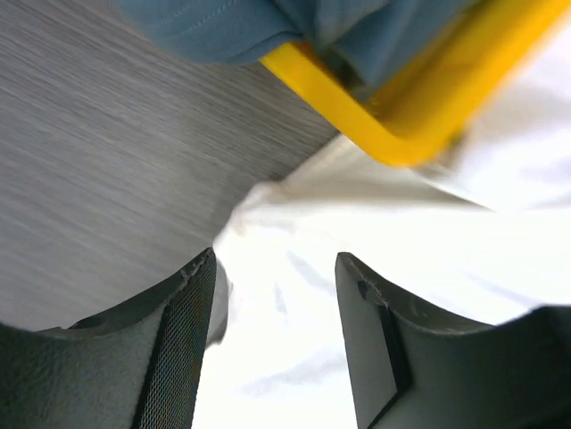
### Does the spot at x=557, y=272 sit beyond the 0.1 meters mark from the camera? Write 1 for yes and 0 for no.
1

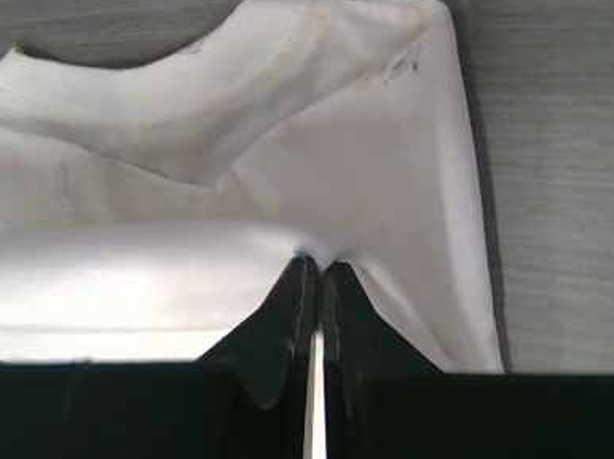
### Does the spot at x=603, y=266 sit beyond the 0.4 meters mark from the camera? Write 1 for yes and 0 for no.
0

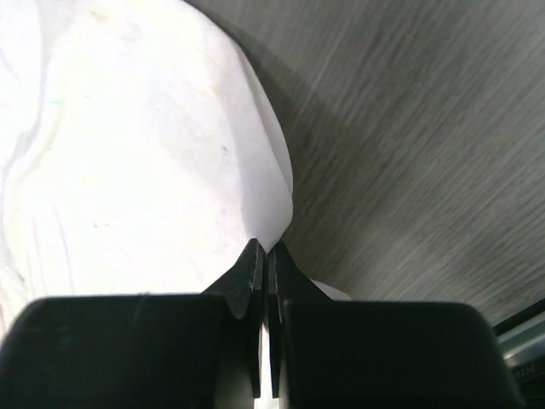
### Does the spot at x=236, y=22 sit beyond the 0.09 meters mark from the camera? Write 1 for yes and 0 for no.
1

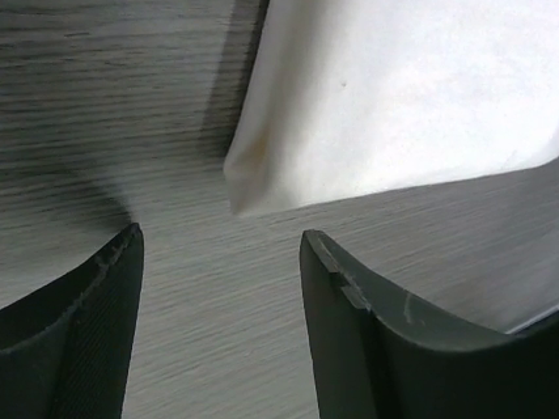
### Does the spot at x=286, y=275 sit beyond the 0.1 meters mark from the camera? Write 1 for yes and 0 for no.
1

